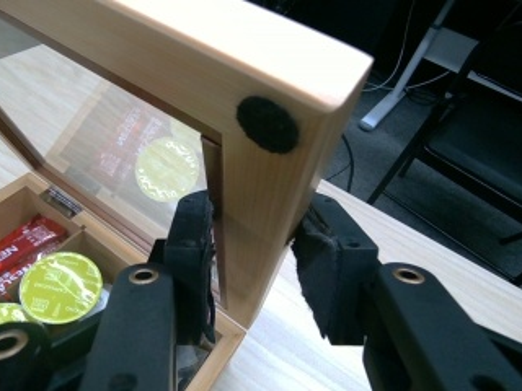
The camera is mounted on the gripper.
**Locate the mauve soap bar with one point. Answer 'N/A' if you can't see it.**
N/A

